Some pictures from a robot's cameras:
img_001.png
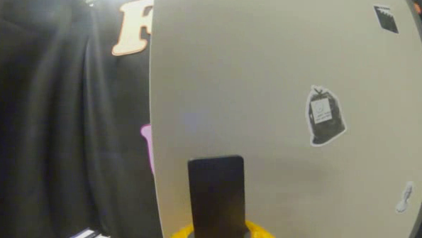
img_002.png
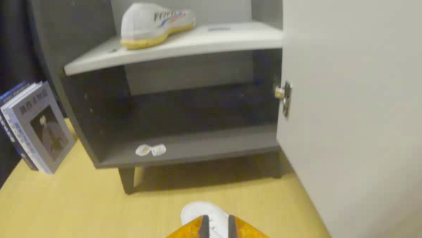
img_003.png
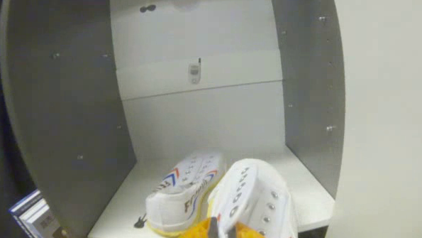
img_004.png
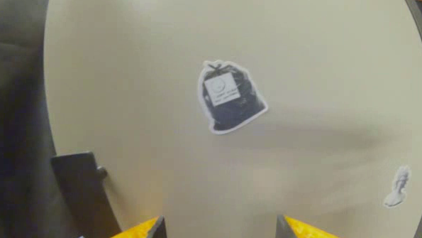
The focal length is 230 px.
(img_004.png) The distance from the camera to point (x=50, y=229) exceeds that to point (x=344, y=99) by 0.414 meters.
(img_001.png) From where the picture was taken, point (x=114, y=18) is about 0.858 meters away.
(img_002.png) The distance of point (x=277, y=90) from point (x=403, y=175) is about 0.239 meters.
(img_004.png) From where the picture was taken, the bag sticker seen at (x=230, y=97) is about 0.146 meters away.
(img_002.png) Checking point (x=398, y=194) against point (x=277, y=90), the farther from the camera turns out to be point (x=277, y=90).
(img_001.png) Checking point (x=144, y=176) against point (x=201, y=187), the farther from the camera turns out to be point (x=144, y=176).
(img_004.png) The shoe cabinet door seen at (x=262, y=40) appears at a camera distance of 0.145 meters.
